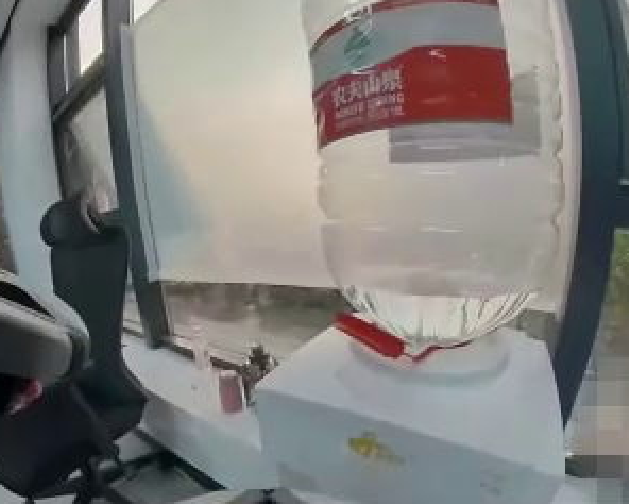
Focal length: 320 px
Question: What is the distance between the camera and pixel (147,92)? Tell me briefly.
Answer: The depth is 1.33 metres.

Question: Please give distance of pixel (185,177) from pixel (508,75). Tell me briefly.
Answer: That's roughly 1.26 metres.

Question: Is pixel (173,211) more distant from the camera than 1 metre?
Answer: yes

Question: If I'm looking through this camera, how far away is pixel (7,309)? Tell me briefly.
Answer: 0.11 metres from the camera.

